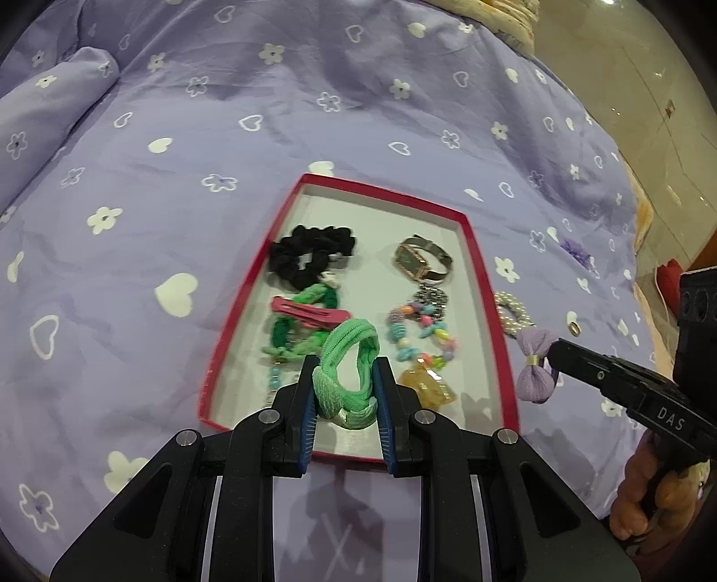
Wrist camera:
Question: How much is the distance from the watch at [407, 257] to the black scrunchie at [327, 241] in millimeters? Tell me briefly.
Answer: Estimated: 81 millimetres.

Question: Tell me the width of the watch at [407, 257] in the real world. In millimeters, please. Tell me briefly.
Answer: About 56 millimetres across.

Question: How far is the pink clip at [314, 318] from me, looking through this camera in millimeters? Answer in a sentence.
Answer: It's roughly 192 millimetres from the lens.

